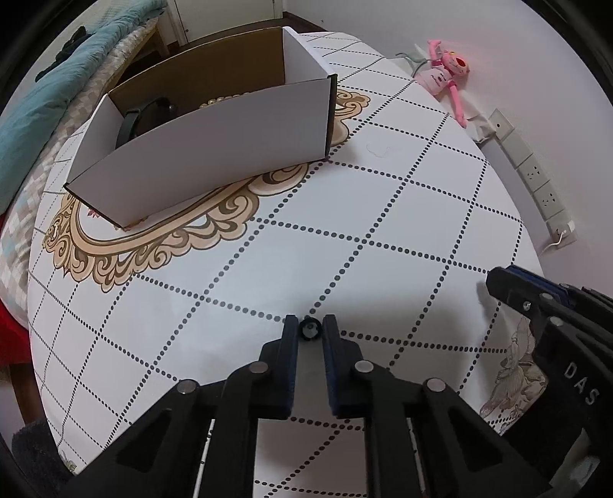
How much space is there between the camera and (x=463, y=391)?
11.5cm

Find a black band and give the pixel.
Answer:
[149, 114]

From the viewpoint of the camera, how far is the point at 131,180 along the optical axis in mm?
111

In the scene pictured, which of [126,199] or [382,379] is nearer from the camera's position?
[382,379]

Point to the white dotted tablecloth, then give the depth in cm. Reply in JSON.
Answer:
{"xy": [345, 214], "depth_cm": 15.0}

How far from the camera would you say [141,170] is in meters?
0.108

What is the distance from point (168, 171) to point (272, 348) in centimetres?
12.0

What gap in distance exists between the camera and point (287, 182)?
157 millimetres

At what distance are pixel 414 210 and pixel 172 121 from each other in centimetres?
16.0

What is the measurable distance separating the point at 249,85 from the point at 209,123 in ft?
0.416

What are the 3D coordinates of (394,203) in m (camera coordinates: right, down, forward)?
(0.060, -0.039, 0.153)

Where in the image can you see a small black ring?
(309, 331)

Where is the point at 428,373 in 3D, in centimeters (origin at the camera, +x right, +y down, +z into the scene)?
(7.5, 7.0, 12.0)

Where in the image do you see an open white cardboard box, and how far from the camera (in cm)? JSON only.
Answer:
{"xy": [215, 153], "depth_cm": 12.3}

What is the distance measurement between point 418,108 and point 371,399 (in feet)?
0.837

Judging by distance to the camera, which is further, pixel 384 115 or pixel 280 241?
pixel 384 115

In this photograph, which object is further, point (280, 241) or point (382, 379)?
point (280, 241)

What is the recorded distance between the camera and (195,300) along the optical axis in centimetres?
13.4

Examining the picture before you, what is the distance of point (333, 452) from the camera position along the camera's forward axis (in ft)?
0.350

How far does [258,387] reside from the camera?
0.222 feet

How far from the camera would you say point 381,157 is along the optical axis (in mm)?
165
